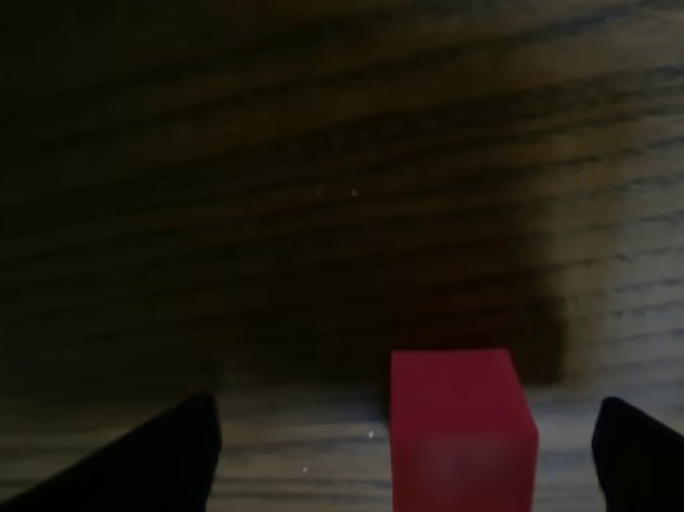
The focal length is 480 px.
Operator: Is the red cube leftward or rightward of the gripper?
Robot: right
